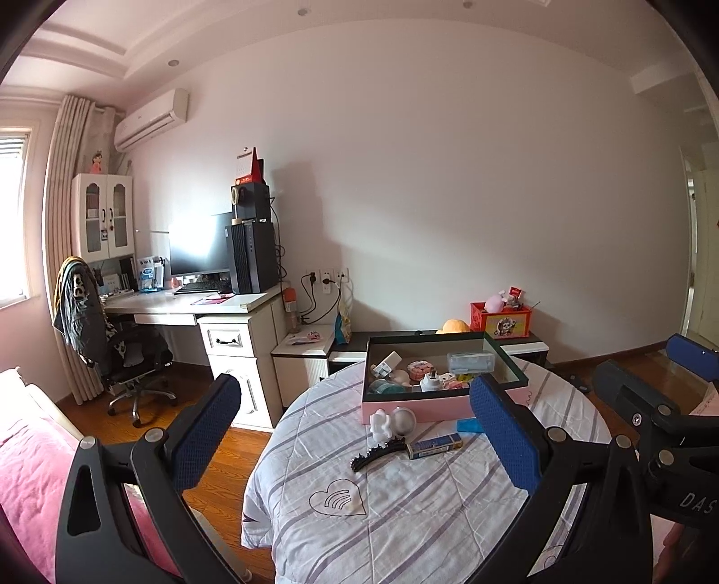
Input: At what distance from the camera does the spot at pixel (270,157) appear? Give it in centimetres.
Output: 152.0 centimetres.
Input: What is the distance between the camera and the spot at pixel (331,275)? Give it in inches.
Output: 63.9 inches.
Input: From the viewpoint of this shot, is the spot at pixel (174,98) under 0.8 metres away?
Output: No.
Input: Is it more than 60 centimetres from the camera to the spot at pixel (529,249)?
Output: Yes.
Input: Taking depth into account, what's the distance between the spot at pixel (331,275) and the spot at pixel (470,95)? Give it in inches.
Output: 57.7 inches.
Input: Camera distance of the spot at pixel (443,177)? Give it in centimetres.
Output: 142.7 centimetres.
